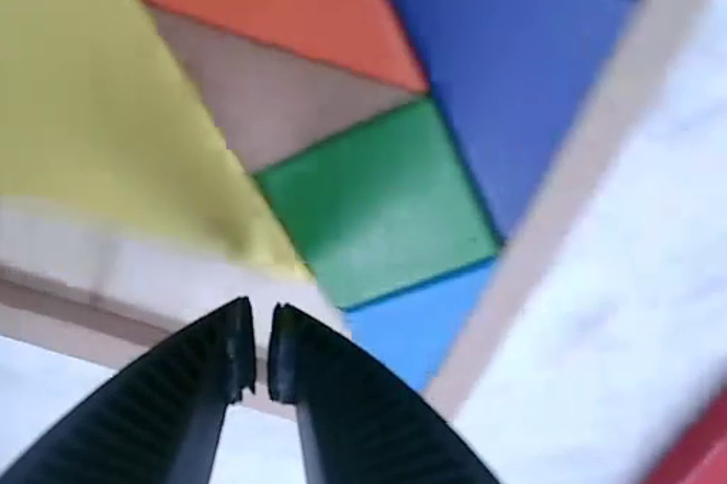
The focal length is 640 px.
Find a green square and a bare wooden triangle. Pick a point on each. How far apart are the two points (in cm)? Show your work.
Green square: pixel (379, 201), depth ≈ 13.4 cm
Bare wooden triangle: pixel (265, 98), depth ≈ 12.6 cm
Gap in the image plane ≈ 3.1 cm
Depth gap = 13.4 - 12.6 = 0.8 cm
Total distance = √(gap in the image plane² + depth gap²) = √(3.1² + 0.8²) = 3.2 cm
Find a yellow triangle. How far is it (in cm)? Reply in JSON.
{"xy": [80, 98], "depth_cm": 13.0}
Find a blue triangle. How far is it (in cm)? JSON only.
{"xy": [500, 70], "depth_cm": 11.9}
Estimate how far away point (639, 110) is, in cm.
12.1
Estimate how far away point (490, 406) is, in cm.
16.0
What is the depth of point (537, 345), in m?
0.150
